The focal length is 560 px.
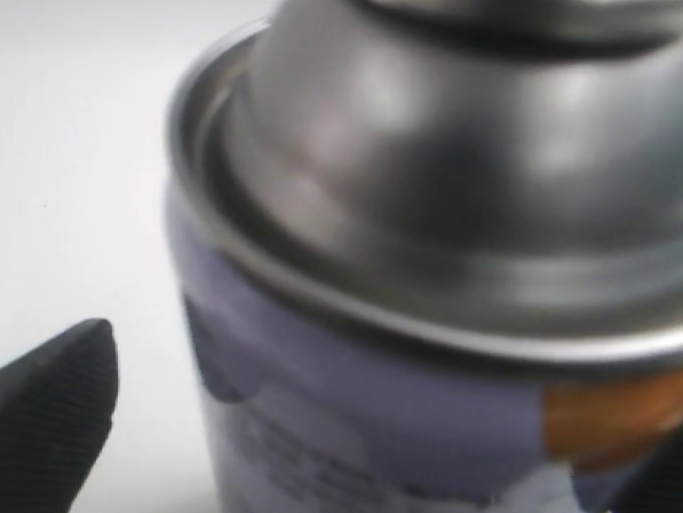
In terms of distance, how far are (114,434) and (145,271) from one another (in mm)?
64

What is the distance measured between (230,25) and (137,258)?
0.695ft

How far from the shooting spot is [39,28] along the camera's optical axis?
345mm

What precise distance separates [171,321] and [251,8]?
271mm

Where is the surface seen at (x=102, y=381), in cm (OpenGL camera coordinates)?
(-4.1, -2.1, -9.8)

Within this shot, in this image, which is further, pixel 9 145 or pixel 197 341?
pixel 9 145

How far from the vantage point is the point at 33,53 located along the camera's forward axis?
32.2 cm

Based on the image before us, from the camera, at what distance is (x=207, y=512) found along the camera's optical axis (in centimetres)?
15.5

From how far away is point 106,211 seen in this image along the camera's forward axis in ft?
0.768

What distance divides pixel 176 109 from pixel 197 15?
0.121 metres

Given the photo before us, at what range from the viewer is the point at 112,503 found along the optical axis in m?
0.155

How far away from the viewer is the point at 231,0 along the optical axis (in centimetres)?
39.3

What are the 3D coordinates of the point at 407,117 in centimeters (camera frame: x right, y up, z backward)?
(3.1, 6.4, -25.7)

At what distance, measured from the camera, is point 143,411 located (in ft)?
0.570

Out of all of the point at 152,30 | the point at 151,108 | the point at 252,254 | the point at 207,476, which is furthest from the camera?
the point at 152,30

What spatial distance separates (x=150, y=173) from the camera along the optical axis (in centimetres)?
25.3

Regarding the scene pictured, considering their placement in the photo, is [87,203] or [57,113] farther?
[57,113]

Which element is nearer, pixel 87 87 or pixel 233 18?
pixel 87 87

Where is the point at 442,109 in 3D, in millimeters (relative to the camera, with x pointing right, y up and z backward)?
(47, 69, -262)

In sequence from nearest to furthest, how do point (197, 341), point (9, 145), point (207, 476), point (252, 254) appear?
point (207, 476)
point (197, 341)
point (252, 254)
point (9, 145)

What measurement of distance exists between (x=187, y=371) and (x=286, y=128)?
4.97 inches

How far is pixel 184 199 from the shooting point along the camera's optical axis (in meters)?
0.242

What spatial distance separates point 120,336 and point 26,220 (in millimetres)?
75
